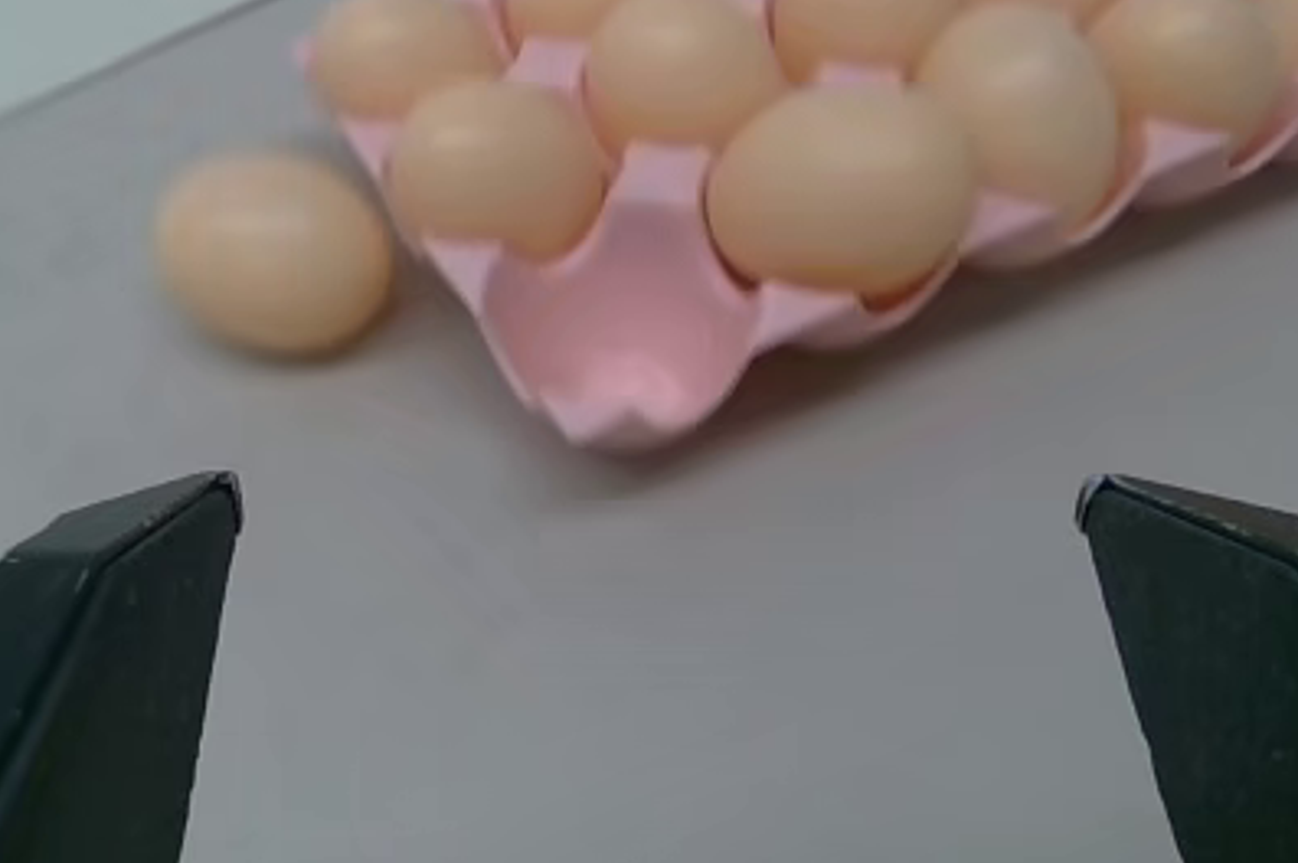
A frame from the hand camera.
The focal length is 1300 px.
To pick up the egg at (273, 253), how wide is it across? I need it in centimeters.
About 4.4 cm
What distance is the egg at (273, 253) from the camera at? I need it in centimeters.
About 24.4 cm
